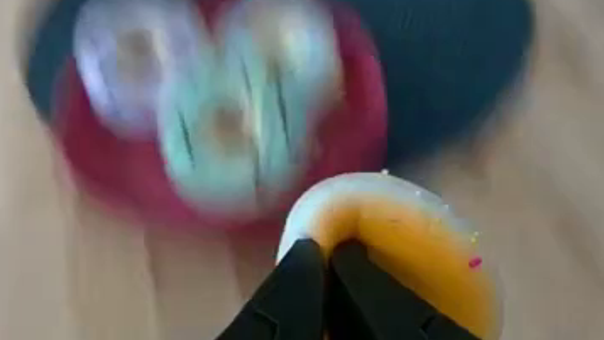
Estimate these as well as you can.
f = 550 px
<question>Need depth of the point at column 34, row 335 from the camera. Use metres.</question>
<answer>About 0.279 metres</answer>
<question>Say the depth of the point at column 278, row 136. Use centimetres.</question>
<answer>About 29.1 centimetres</answer>
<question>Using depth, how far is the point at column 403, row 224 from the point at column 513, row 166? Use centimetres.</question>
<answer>About 24.7 centimetres</answer>
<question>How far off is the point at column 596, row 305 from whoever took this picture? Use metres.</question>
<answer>About 0.278 metres</answer>
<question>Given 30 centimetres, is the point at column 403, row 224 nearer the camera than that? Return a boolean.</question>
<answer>True</answer>
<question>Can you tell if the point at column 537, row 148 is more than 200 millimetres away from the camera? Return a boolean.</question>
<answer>True</answer>
